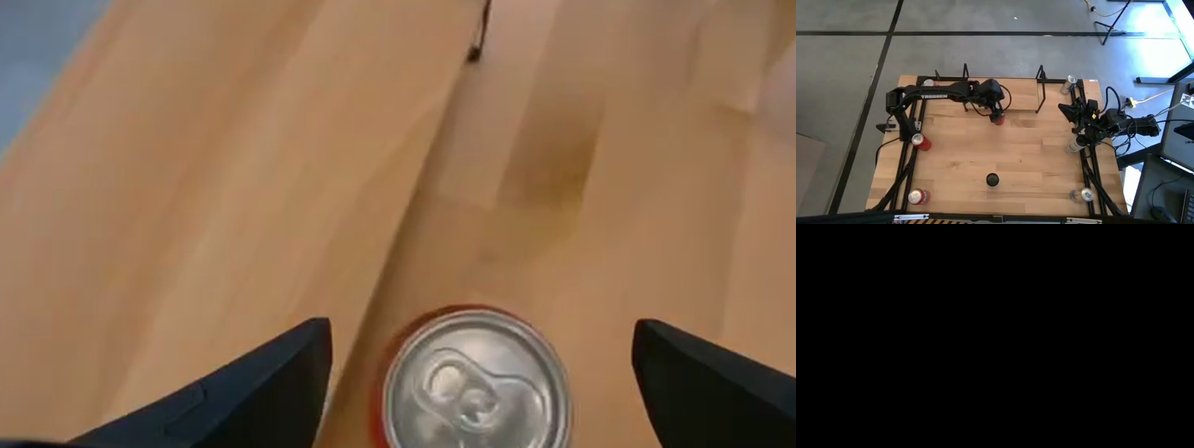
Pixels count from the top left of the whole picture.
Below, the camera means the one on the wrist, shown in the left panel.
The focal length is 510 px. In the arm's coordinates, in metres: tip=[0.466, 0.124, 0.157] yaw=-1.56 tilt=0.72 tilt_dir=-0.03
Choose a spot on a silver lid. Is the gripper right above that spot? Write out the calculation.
Silver lid: at (477, 399)
Where the gripper would land: (444, 399)
Error right in the image ≈ 0.016 m
Error up in the image ≈ 0.000 m
Image right, in the arm's axes = (cos(yaw), sin(yaw)) = (cos(-1.56), sin(-1.56)) = (0.011, -1.000)
Image up, in the arm's axes = (-sin(yaw), cos(yaw)) = (1.000, 0.011)
Move = error right · image right + error up · image up = 0.016 · (0.011, -1.000) + 0.000 · (1.000, 0.011) = (0.000, -0.016) m
Target = tip + move = (0.466, 0.124) + (0.000, -0.016) = (0.466, 0.108) m
Distance to move = √(0.000² + (-0.016)²) = 0.016 m
Lined up (within 0.02 m)? 0.016 < 0.02, so yes
